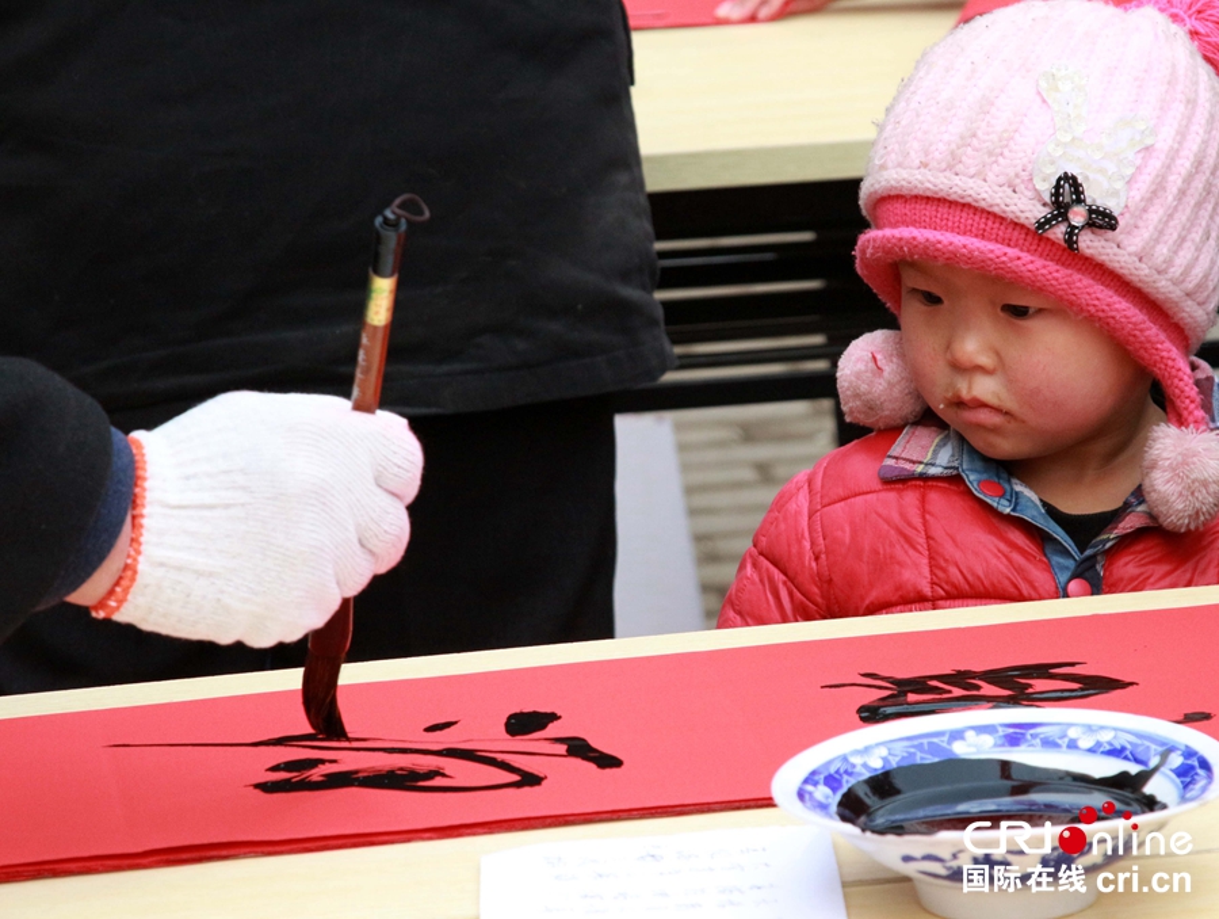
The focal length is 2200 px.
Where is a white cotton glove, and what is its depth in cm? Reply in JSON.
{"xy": [266, 514], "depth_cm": 88.7}
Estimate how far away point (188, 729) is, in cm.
98.1
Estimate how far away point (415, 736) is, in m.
0.950
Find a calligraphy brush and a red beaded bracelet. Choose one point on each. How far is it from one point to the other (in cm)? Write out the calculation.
Calligraphy brush: pixel (362, 399), depth ≈ 89.8 cm
Red beaded bracelet: pixel (133, 548), depth ≈ 87.6 cm
Offset in the image plane ≈ 10.7 cm
Depth offset = 89.8 − 87.6 = 2.2 cm
Total distance = √(offset in the image plane² + depth offset²) = √(10.7² + 2.2²) = 10.9 cm
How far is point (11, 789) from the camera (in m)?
0.935
